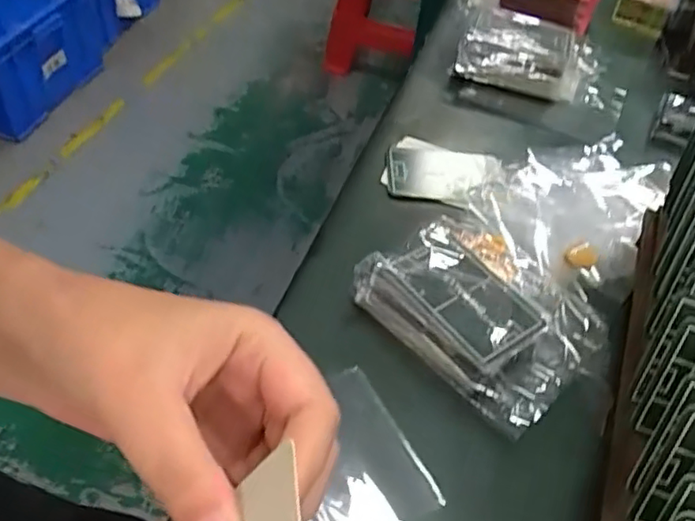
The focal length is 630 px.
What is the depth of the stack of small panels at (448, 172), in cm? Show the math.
Edge pixels: (388, 150), (495, 175)
Physical size ≈ 7.9 cm
Apparent size = √((495 - 388)² + (175 - 150)²) = 110 px
Depth = focal length × physical size / apparent size = 630 × 7.9 / 110 = 45.2 cm
